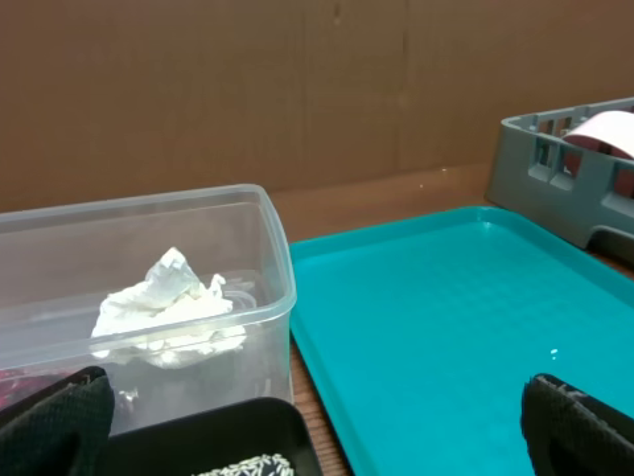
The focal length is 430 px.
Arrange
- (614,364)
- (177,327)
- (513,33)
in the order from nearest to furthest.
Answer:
(177,327)
(614,364)
(513,33)

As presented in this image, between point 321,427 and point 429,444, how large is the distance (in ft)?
0.23

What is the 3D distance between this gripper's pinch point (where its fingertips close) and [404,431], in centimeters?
20.6

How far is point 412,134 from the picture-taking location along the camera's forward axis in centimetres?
64.1

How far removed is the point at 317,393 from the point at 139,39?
1.421ft

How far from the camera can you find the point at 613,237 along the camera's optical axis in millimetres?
434

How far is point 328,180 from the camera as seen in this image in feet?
2.09

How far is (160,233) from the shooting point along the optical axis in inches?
14.53

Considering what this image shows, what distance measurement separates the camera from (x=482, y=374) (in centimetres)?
30.9

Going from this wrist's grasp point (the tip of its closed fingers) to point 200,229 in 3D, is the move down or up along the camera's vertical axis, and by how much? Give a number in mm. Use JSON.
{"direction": "up", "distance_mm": 42}

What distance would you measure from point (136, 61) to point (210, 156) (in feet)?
0.46

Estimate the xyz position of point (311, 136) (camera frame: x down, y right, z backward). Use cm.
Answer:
(-14.0, -0.8, -59.8)

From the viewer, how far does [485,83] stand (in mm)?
636

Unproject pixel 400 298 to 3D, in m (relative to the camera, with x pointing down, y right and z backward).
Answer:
(0.055, 0.077, -0.392)

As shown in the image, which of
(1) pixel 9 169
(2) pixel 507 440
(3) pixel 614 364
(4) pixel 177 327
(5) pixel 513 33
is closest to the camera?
(4) pixel 177 327

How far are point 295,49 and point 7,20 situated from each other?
1.020 feet

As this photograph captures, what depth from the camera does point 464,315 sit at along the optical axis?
1.203 feet

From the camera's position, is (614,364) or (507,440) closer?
(507,440)

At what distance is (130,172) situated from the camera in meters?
0.55

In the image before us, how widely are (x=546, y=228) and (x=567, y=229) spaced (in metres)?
0.03

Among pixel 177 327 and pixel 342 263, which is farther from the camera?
pixel 342 263

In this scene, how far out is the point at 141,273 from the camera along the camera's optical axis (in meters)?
0.38

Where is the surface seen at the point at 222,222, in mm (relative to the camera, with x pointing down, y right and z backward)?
(-13, -82, -374)

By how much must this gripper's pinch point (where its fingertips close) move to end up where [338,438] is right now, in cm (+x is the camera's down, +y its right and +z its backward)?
(8.6, 1.3, -16.2)

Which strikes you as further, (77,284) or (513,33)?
(513,33)

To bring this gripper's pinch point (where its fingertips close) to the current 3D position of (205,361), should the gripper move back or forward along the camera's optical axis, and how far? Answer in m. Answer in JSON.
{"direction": "forward", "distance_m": 0.132}

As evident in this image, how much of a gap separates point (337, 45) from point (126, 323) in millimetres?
424
